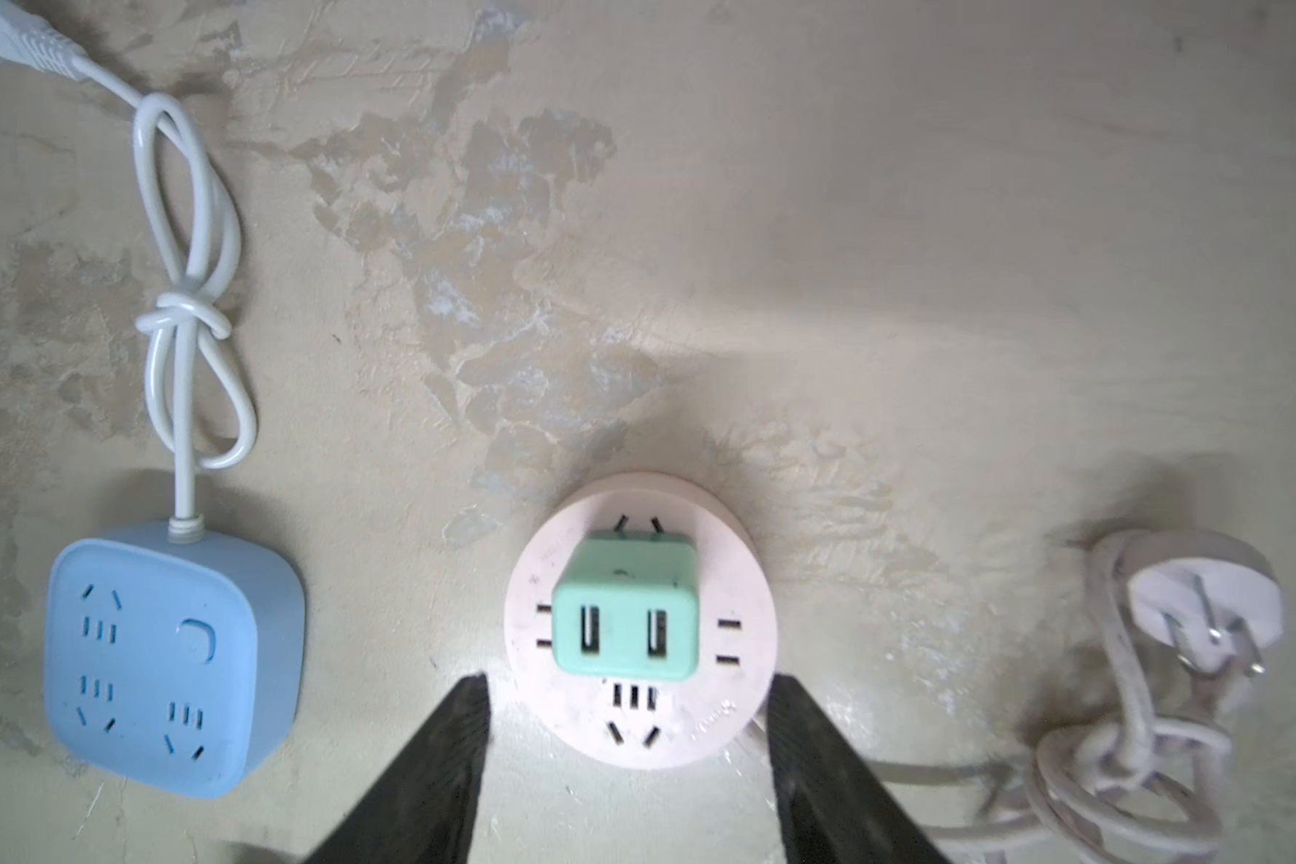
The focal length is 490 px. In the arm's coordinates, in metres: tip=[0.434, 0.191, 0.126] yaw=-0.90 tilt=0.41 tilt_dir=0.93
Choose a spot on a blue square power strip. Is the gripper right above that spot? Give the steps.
Blue square power strip: at (176, 625)
Where the gripper would land: (645, 629)
Offset right in the picture: about -0.195 m
Offset up in the picture: about -0.028 m
Picture right, in the arm's axes = (cos(yaw), sin(yaw)) = (cos(-0.90), sin(-0.90)) = (0.622, -0.783)
Picture up, in the arm's axes = (-sin(yaw), cos(yaw)) = (0.783, 0.622)
Move = offset right * picture right + offset up * picture up = -0.195 * (0.622, -0.783) + (-0.028) * (0.783, 0.622) = (-0.143, 0.135) m
Target = tip + move = (0.434, 0.191) + (-0.143, 0.135) = (0.291, 0.326) m
Distance to move = sqrt((-0.143)^2 + 0.135^2) = 0.197 m
Lined up (within 0.02 m)? 0.197 >= 0.02, so no
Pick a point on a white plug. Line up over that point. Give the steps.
White plug: at (1202, 585)
Where the gripper would land: (645, 629)
Offset right in the picture: about 0.175 m
Offset up in the picture: about 0.003 m
Picture right, in the arm's axes = (cos(yaw), sin(yaw)) = (cos(-0.90), sin(-0.90)) = (0.622, -0.783)
Picture up, in the arm's axes = (-sin(yaw), cos(yaw)) = (0.783, 0.622)
Move = offset right * picture right + offset up * picture up = 0.175 * (0.622, -0.783) + 0.003 * (0.783, 0.622) = (0.111, -0.135) m
Target = tip + move = (0.434, 0.191) + (0.111, -0.135) = (0.545, 0.056) m
Distance to move = sqrt(0.111^2 + (-0.135)^2) = 0.175 m
Already lined up (within 0.02 m)? 0.175 >= 0.02, so no
